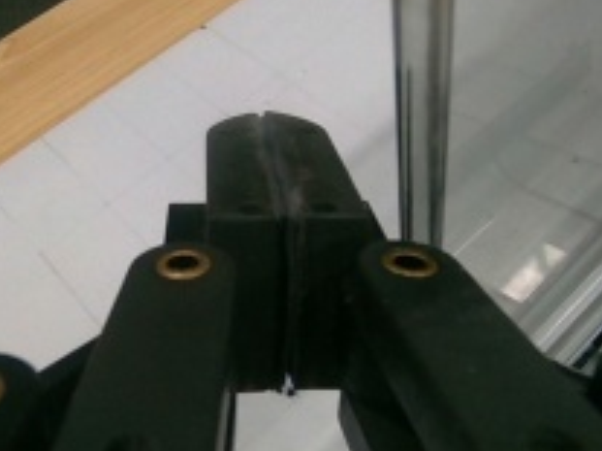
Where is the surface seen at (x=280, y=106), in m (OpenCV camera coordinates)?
(-0.009, -0.048, 0.256)

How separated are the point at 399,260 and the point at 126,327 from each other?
36 millimetres

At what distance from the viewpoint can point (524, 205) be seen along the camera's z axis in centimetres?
22.5

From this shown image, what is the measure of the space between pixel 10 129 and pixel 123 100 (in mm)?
64

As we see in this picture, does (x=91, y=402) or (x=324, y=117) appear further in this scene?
(x=324, y=117)

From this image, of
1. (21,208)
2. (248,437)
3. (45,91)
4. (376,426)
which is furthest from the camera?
(45,91)

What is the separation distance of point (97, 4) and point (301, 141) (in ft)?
0.869

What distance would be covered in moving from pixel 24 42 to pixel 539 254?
265 mm

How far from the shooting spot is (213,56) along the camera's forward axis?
0.273 m

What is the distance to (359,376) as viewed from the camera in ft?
0.281

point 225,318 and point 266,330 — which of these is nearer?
point 225,318

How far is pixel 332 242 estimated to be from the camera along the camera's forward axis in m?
0.089

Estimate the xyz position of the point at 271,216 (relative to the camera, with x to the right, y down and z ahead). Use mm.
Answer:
(-4, -1, 88)

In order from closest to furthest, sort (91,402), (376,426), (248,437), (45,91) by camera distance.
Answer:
(91,402), (376,426), (248,437), (45,91)

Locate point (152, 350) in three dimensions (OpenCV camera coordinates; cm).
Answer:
(-1.5, 1.3, 6.3)

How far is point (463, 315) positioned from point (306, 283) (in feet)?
0.079

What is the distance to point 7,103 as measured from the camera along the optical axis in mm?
290

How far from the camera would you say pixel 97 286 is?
21.4cm

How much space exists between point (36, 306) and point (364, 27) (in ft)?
0.585

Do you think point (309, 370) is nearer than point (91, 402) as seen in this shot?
No

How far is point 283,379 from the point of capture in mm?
94

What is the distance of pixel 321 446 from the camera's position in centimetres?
18.3

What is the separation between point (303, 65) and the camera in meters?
0.267
